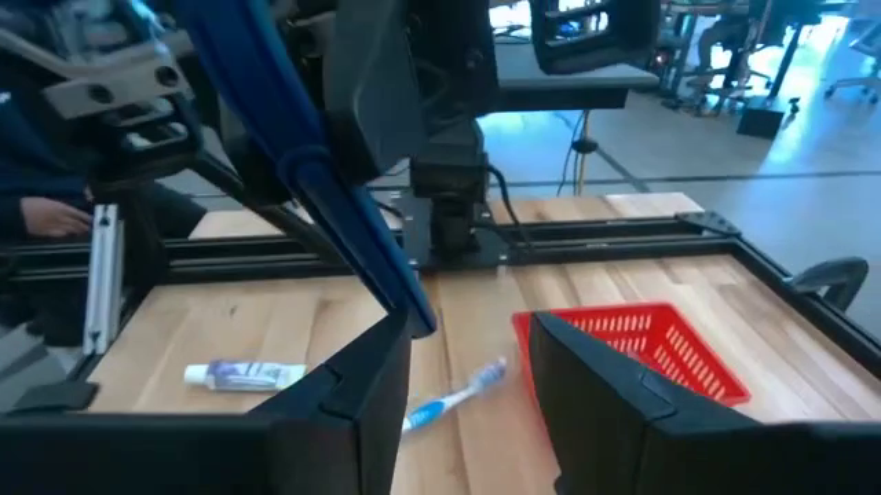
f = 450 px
- range to the toothbrush located at (487,377) from gripper tips: 30.9 centimetres
